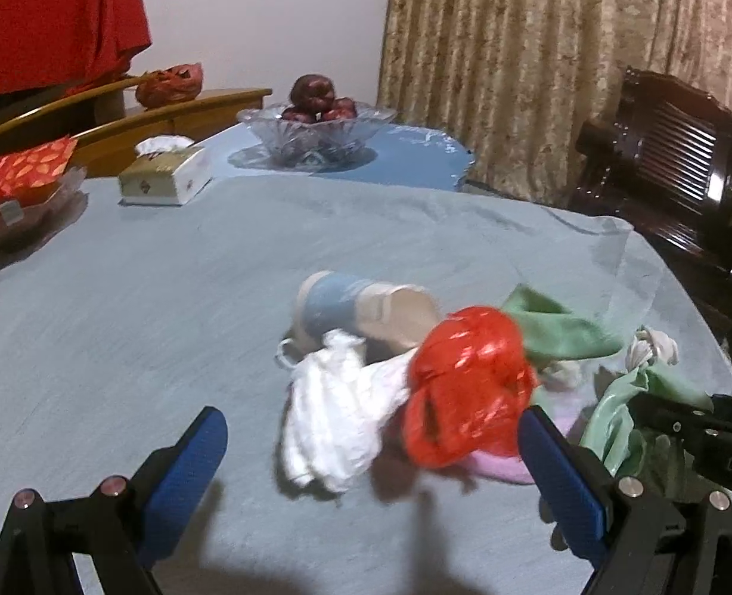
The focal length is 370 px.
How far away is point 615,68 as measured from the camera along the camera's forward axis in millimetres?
1289

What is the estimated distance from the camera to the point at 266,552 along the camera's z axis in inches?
5.22

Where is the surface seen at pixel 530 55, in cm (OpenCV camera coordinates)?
(91.8, -138.6, 160.0)

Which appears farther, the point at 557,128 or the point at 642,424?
the point at 557,128

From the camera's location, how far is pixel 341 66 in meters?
1.96

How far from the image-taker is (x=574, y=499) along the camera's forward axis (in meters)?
0.07

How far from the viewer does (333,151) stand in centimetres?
55.0

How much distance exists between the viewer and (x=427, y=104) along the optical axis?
7.009 feet

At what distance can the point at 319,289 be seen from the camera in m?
0.21

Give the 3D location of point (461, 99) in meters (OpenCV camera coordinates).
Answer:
(0.582, -1.231, 1.981)

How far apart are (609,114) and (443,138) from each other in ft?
4.45

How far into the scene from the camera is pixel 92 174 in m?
0.85

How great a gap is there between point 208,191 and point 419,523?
1.555 ft

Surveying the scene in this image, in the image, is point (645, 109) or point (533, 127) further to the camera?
point (533, 127)

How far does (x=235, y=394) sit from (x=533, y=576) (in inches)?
7.58

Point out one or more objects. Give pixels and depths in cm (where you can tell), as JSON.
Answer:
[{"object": "dish", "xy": [42, 216]}, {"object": "white crumpled wad", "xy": [335, 415], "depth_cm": 14.9}]

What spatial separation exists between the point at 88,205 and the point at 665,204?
2.01 m

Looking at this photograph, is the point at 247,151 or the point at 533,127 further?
the point at 533,127
